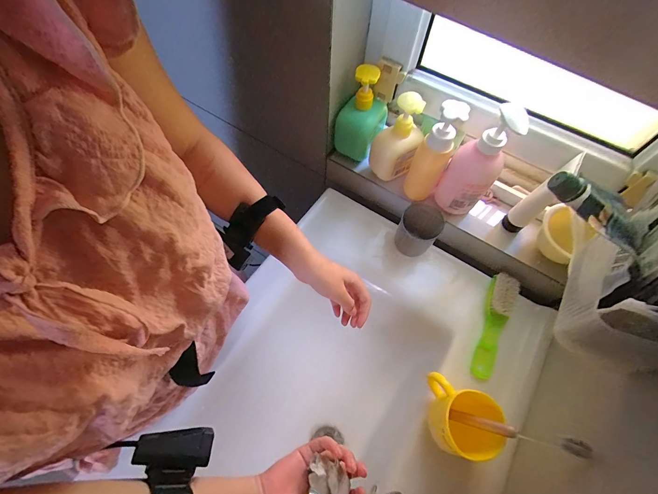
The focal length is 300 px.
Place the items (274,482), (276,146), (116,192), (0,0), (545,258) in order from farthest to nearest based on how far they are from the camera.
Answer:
(276,146), (545,258), (274,482), (116,192), (0,0)

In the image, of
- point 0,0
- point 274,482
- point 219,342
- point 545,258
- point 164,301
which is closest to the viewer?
point 0,0

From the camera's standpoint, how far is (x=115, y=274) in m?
0.19

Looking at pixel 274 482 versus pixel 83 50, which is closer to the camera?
pixel 83 50

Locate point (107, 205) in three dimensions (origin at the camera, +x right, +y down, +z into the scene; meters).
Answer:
(-0.129, -0.024, 0.174)

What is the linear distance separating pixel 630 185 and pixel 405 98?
1.094ft

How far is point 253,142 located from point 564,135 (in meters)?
0.61

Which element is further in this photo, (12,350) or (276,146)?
(276,146)

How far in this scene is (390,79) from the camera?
1.710 feet

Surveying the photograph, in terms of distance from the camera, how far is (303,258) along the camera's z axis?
0.39 m

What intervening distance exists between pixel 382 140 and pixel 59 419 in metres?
0.55

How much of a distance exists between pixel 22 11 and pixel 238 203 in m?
0.26

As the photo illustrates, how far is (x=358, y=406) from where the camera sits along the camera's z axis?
56.4 cm

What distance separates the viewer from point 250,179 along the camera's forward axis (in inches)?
15.16

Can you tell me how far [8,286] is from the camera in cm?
13.1

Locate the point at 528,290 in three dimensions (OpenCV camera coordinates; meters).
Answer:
(0.364, 0.080, 0.546)

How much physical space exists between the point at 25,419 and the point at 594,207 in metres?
0.46

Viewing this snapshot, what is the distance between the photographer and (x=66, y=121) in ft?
0.51

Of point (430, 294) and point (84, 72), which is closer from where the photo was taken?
point (84, 72)

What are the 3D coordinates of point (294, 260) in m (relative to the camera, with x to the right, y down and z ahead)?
(-0.045, 0.018, 0.396)

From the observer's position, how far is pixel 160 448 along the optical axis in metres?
0.29

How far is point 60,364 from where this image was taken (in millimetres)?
183

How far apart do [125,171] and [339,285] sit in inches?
10.75
